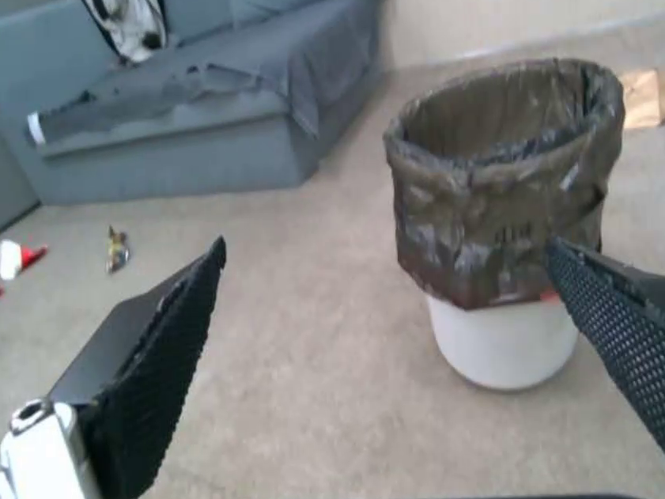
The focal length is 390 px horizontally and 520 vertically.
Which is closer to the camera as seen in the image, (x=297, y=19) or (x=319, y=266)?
(x=319, y=266)

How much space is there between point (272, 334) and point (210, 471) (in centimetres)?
21.3

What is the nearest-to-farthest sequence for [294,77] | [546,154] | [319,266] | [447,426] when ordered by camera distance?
[546,154]
[447,426]
[319,266]
[294,77]

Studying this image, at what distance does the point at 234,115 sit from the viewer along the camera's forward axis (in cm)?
115.8

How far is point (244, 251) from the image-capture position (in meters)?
1.014

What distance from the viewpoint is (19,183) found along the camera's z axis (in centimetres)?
182.9

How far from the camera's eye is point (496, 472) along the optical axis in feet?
1.458

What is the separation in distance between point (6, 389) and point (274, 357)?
0.675 m

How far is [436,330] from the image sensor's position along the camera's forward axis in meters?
0.567

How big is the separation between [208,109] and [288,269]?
1.749 feet

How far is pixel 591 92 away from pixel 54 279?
1.450m

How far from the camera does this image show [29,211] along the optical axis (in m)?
1.864

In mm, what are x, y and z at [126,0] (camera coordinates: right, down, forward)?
(-991, -903, 1904)

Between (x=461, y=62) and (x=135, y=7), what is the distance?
152.3 cm

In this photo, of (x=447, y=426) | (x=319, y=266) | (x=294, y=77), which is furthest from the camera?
(x=294, y=77)

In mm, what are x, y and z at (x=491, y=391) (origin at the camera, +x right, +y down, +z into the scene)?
(212, 143, 515)

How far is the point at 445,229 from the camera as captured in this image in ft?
1.418

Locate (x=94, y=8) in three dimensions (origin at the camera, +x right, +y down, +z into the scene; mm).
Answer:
(-1161, -885, 1933)

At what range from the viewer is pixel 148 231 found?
131.3 centimetres

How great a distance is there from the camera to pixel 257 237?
1.046 meters

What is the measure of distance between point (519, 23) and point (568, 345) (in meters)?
1.299

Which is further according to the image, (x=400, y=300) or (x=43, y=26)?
(x=43, y=26)

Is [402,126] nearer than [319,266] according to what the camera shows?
Yes
